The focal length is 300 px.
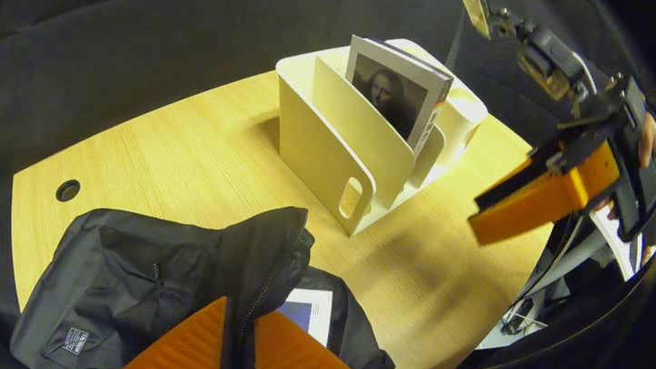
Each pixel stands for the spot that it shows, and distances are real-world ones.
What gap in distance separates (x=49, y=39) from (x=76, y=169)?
0.315 metres

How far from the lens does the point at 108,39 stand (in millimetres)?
340

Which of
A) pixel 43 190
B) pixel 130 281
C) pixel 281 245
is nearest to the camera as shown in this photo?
pixel 281 245

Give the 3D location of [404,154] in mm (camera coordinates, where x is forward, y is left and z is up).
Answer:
(397, -110, 46)

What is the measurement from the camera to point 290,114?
427 mm

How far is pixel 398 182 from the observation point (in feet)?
1.432

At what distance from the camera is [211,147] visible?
20.46 inches

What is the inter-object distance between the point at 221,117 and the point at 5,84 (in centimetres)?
46.0

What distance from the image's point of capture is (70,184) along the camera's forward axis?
0.400 m

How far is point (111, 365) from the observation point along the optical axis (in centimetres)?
18.2

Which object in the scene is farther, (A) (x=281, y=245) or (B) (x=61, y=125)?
(B) (x=61, y=125)

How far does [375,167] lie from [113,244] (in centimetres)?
39.6

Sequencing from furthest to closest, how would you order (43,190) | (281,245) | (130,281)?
(43,190)
(130,281)
(281,245)

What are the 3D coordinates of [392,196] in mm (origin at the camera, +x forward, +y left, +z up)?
(462, -105, -21)

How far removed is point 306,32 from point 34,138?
700 mm

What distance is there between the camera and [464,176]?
59.3cm

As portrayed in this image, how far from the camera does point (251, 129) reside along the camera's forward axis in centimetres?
56.6

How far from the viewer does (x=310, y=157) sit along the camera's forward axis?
44.1 cm

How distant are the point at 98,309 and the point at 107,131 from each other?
48.2 centimetres

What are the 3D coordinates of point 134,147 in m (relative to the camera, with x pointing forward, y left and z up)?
(0.488, 0.384, 0.091)

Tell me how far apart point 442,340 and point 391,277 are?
15.1 centimetres

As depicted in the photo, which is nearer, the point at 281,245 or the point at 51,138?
the point at 281,245

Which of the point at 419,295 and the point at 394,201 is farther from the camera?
the point at 394,201
